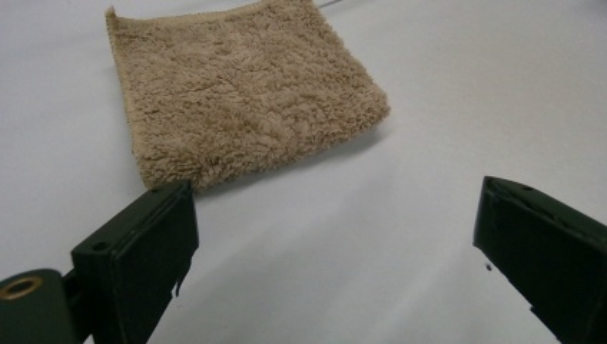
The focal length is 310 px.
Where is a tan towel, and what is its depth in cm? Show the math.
Location: (249, 91)
Opposite edges: (125, 105), (352, 58)
Span in the image = sqrt((352 - 125)^2 + (105 - 58)^2) = 232 px
Actual span: about 12.6 cm
Depth = focal length * actual span / span in the image = 310 * 12.6 / 232 = 16.8 cm
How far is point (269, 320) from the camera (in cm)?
11.8
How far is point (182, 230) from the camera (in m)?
0.082
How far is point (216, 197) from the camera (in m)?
0.147
